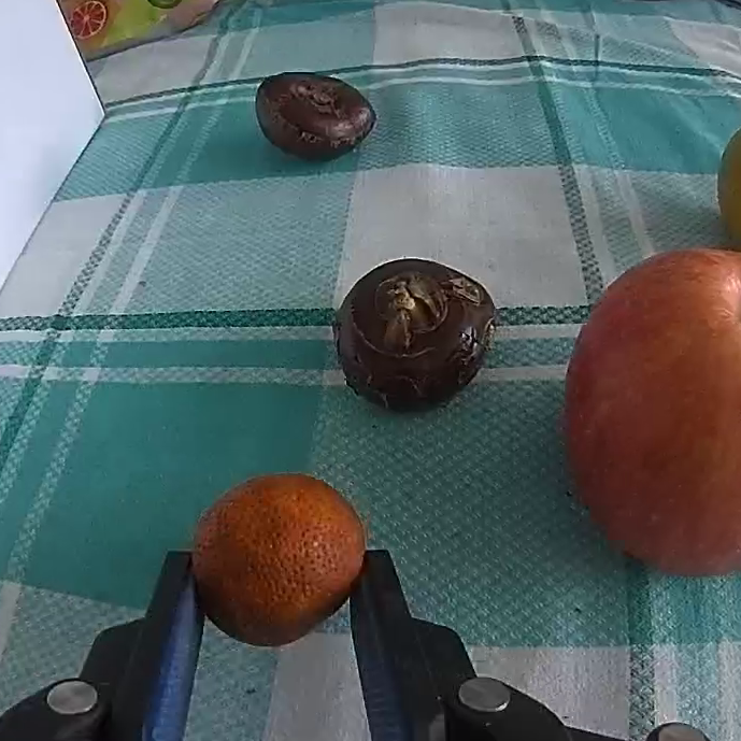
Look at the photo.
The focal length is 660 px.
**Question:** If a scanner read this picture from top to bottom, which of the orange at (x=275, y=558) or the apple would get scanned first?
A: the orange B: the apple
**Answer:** B

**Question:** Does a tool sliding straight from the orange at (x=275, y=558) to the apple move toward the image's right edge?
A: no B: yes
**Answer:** B

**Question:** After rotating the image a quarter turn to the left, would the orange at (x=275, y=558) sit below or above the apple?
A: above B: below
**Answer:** B

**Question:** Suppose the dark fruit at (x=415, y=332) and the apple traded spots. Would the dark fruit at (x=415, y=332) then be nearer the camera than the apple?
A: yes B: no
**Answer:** A

